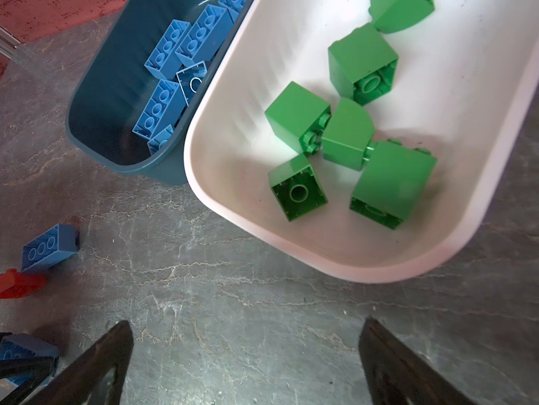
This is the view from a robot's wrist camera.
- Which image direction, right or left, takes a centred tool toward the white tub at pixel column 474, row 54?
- Right.
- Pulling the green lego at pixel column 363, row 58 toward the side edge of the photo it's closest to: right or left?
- Right.
